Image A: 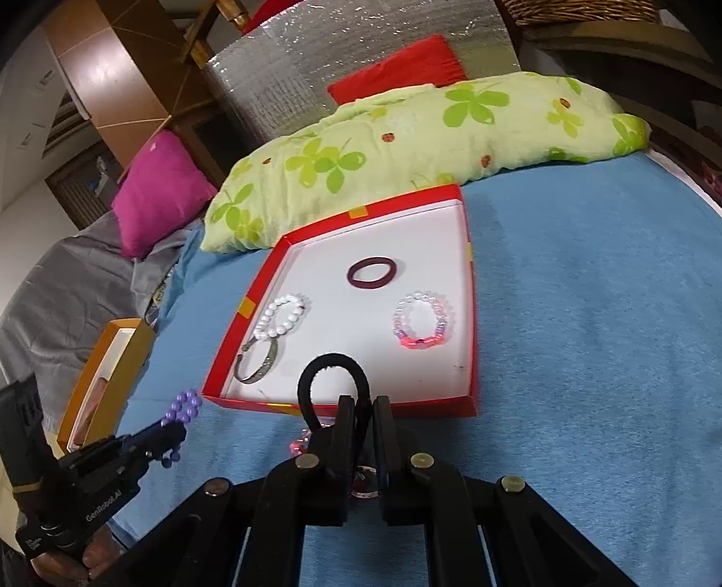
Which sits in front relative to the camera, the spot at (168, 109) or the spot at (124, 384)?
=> The spot at (124, 384)
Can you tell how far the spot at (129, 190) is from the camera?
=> ~72.6 centimeters
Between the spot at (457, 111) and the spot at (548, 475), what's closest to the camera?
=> The spot at (548, 475)
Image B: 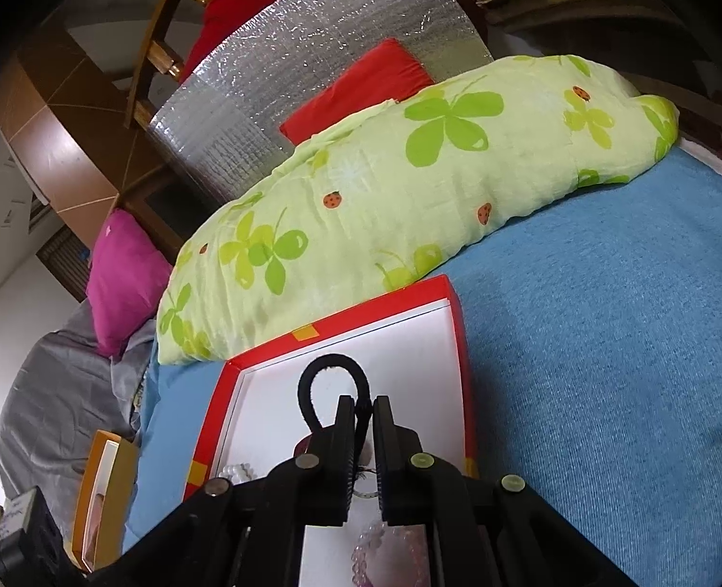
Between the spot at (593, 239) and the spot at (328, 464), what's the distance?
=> ~23.5 centimeters
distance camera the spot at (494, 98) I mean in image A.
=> ~31.2 centimeters
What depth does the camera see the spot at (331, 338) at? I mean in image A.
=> ~26.8 centimeters
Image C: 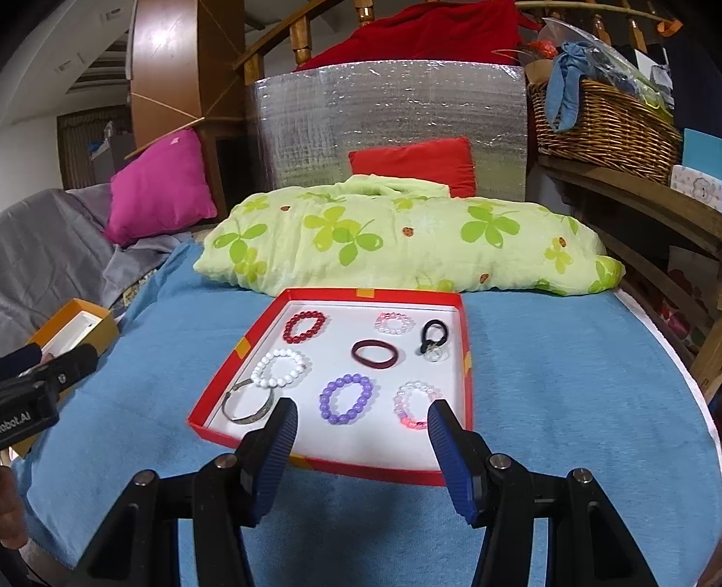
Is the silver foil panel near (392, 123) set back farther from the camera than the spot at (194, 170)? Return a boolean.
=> True
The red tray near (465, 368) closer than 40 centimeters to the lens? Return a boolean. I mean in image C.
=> True
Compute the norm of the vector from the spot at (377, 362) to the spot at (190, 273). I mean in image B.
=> ~33.7 centimeters
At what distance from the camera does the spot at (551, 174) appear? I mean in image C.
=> ~79.0 centimeters
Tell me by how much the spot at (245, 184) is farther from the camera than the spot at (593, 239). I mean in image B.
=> ~72.0 centimeters
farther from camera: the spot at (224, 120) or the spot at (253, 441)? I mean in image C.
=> The spot at (224, 120)
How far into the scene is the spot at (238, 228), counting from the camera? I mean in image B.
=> ~36.4 centimeters
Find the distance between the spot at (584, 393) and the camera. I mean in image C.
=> ~24.7 centimeters
